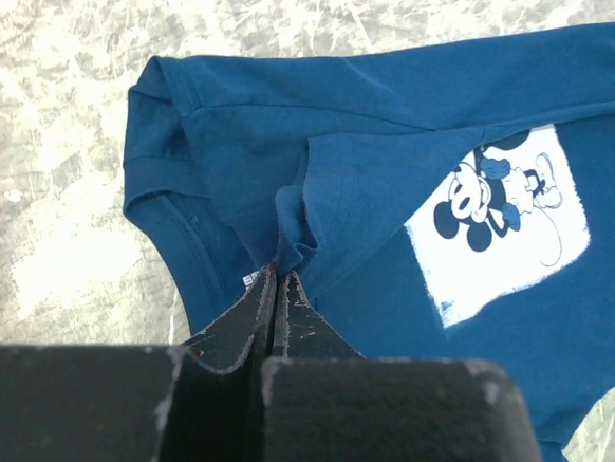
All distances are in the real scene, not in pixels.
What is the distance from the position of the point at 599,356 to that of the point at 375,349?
0.224 meters

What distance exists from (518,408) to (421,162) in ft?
0.856

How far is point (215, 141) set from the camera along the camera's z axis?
24.6cm

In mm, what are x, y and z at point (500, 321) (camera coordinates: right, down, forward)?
(153, 72, 329)

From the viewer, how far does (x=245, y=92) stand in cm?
25.1

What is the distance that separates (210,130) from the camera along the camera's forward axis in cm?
24.3

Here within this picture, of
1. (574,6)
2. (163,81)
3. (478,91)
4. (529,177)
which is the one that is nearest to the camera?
(163,81)

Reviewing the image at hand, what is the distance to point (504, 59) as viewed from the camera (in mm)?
340

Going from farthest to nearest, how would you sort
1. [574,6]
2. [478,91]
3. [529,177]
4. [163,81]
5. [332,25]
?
1. [574,6]
2. [529,177]
3. [478,91]
4. [332,25]
5. [163,81]

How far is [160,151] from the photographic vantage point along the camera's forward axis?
24.0cm

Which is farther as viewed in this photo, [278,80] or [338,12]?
[338,12]

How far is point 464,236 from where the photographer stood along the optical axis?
1.067 feet

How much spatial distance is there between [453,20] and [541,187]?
16.0cm

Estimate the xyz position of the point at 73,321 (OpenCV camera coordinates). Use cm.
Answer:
(-13.1, 5.1, 22.7)

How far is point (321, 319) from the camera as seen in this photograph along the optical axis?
0.096 meters

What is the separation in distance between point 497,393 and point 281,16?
0.305 m

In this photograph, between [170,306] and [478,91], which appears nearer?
[170,306]

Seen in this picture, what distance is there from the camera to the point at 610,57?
38.1cm

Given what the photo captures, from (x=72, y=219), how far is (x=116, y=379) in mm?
233

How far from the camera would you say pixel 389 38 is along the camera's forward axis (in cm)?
31.9

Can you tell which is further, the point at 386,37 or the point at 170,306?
the point at 386,37

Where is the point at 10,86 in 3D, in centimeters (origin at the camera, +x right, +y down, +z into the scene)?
(-16.7, -8.1, 22.5)

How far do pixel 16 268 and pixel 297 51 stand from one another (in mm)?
222
